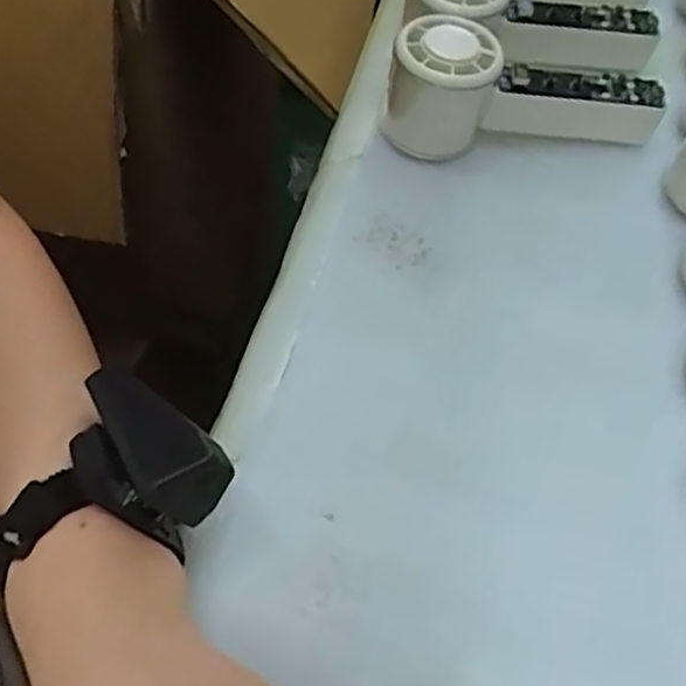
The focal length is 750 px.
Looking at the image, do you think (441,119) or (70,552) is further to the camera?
(441,119)

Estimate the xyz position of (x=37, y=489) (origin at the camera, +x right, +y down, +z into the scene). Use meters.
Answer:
(-0.110, 0.053, 0.270)

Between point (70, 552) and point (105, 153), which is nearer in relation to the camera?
point (70, 552)

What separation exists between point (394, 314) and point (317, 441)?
0.258 ft

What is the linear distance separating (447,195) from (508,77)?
70 millimetres

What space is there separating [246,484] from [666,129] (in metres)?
0.30

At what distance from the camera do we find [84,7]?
0.39 m

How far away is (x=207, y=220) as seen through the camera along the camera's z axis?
1.609ft

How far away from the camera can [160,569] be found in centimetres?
27.2

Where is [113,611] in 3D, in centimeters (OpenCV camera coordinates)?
(-7.5, 8.8, 24.6)

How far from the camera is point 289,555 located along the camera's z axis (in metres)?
0.31

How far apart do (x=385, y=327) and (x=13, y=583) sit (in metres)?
0.20

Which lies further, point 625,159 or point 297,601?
point 625,159

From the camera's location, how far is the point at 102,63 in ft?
1.35

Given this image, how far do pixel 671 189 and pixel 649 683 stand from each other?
0.24 metres

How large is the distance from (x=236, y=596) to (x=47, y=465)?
0.300 ft

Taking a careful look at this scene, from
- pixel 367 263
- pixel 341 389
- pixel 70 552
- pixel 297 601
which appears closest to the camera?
pixel 70 552

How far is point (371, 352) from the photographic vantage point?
0.36 meters

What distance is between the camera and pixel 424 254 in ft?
1.28

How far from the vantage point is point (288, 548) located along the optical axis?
12.27 inches

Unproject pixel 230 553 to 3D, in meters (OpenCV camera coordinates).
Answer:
(-0.046, 0.086, 0.309)

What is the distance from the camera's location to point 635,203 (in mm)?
413

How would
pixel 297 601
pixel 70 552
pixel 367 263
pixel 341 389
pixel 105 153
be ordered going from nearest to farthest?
pixel 70 552, pixel 297 601, pixel 341 389, pixel 367 263, pixel 105 153
